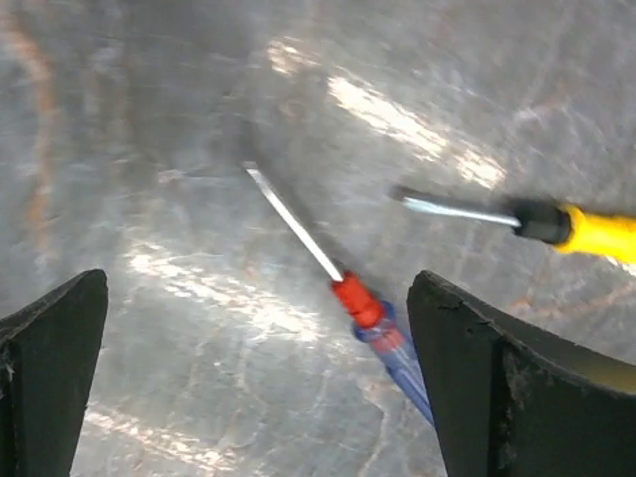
sideways move needed to align with the blue screwdriver at pixel (x=372, y=319)? (Unit: inches) Return JSON. Count left as positive.

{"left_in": -1.8}

Which side would I find the yellow screwdriver at pixel (x=625, y=237) on relative to my fingers, left or right? Return JSON.

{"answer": "right"}

How far away along the pointing direction is the blue screwdriver at pixel (x=372, y=319) from the gripper fingertips? (Unit: inches) Return JSON.

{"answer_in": 0.9}

